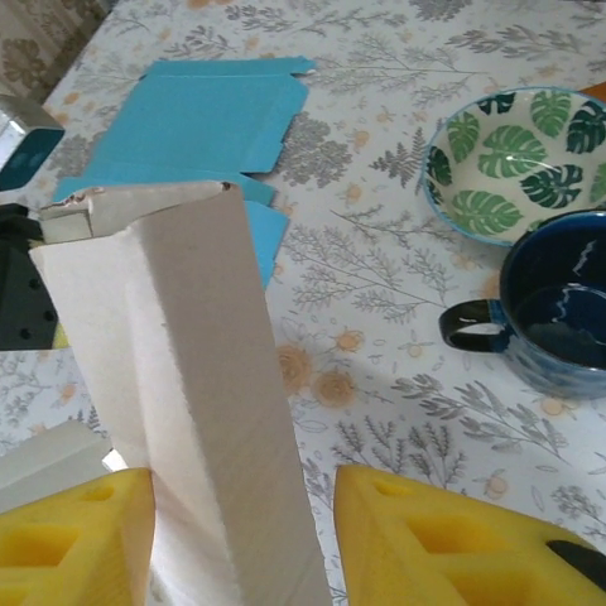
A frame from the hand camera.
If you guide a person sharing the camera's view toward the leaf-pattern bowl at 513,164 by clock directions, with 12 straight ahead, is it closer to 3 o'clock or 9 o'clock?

3 o'clock

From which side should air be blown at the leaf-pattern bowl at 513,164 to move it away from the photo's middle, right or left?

left

